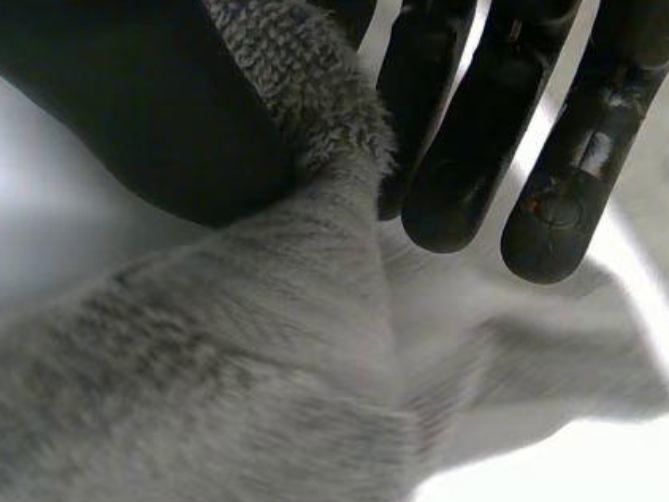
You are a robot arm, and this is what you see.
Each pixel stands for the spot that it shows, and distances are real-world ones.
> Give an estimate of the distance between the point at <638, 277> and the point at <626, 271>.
0.016 metres
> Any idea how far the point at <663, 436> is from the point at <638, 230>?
0.203 metres
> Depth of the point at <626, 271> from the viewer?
0.552 metres
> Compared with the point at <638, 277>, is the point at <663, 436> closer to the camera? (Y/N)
Y
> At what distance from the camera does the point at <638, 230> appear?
0.584 metres
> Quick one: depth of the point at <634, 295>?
0.539 metres
